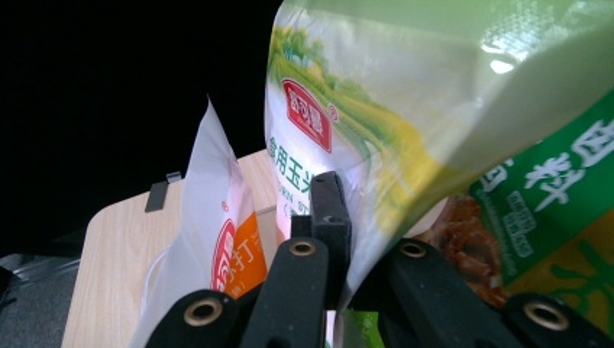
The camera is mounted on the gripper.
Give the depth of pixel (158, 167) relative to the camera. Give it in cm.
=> about 93.5 centimeters
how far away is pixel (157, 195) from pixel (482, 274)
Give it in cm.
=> about 35.9 centimeters
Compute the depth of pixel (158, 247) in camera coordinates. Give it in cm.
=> about 33.8 centimeters
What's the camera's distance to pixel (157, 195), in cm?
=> about 39.1 centimeters
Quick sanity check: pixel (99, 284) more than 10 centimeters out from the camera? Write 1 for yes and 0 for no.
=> 1
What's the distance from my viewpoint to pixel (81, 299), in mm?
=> about 311 millimeters
